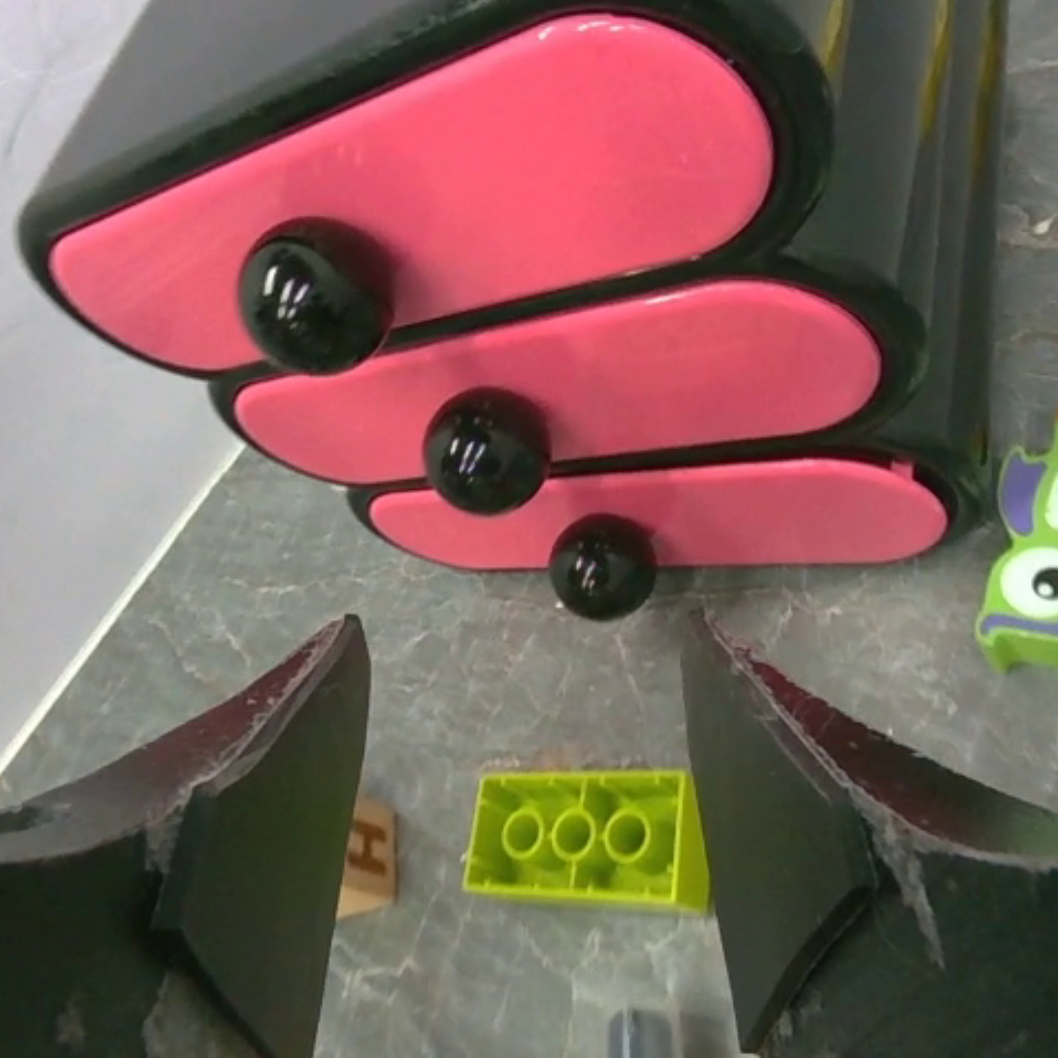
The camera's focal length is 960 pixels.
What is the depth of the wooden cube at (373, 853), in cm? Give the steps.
True span: about 3.2 cm
Endpoints: (365, 910), (381, 805)
Span in pixels = sqrt((381 - 365)^2 + (910 - 805)^2) = 106 px
Depth = focal length * true span / span in pixels = 960 * 3.2 / 106 = 29.0 cm
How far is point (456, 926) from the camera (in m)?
0.28
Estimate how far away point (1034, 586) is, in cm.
21.9
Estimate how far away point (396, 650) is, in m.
0.35
